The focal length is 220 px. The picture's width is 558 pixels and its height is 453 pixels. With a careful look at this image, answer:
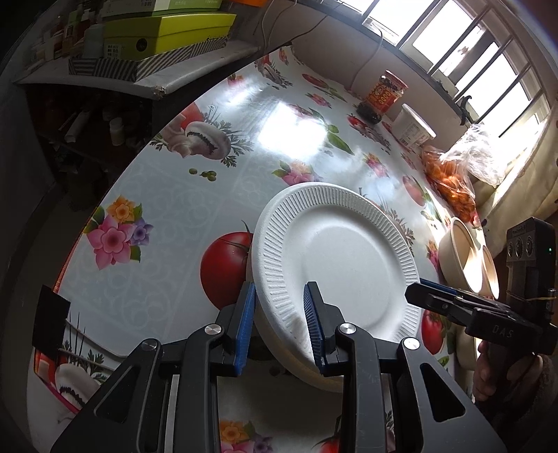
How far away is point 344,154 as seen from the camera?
0.935 feet

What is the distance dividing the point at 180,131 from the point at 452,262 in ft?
1.219

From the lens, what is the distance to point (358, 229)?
0.189 m

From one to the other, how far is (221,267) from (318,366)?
0.100 m

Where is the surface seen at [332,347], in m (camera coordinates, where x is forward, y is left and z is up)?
(0.071, -0.021, -0.043)

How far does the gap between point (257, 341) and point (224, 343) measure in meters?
0.068

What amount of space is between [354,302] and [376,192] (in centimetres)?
18.1

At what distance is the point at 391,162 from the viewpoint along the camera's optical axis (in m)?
0.352

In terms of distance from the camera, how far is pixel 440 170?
415 mm

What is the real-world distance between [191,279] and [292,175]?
0.476 feet

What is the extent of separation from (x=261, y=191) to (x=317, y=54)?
602mm

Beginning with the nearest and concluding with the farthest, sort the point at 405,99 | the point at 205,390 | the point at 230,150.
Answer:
the point at 205,390 < the point at 230,150 < the point at 405,99

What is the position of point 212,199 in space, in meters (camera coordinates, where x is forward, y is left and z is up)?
(0.169, 0.054, 0.028)

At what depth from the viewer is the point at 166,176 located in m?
0.161

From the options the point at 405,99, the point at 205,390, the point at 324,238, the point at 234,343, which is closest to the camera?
the point at 205,390

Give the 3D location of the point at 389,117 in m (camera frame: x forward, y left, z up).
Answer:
(0.566, -0.370, 0.387)

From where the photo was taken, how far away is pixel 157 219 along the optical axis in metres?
0.143

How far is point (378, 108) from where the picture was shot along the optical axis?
1.270ft

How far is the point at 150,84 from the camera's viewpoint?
8.45 inches

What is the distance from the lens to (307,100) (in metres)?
0.334

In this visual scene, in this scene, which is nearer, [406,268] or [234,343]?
[234,343]

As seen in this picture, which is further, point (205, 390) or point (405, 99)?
point (405, 99)

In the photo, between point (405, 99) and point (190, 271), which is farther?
point (405, 99)
